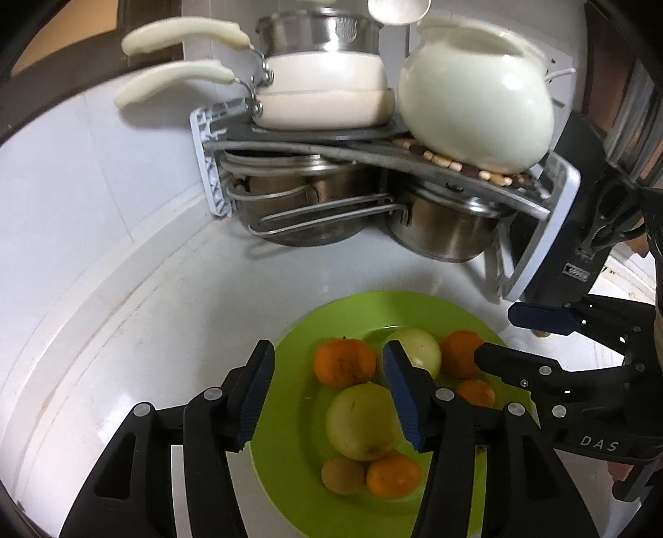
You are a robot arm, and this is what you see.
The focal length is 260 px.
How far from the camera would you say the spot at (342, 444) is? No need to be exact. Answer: Approximately 0.12 m.
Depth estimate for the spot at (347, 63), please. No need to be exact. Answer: Approximately 0.18 m.
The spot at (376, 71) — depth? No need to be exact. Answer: Approximately 0.19 m.
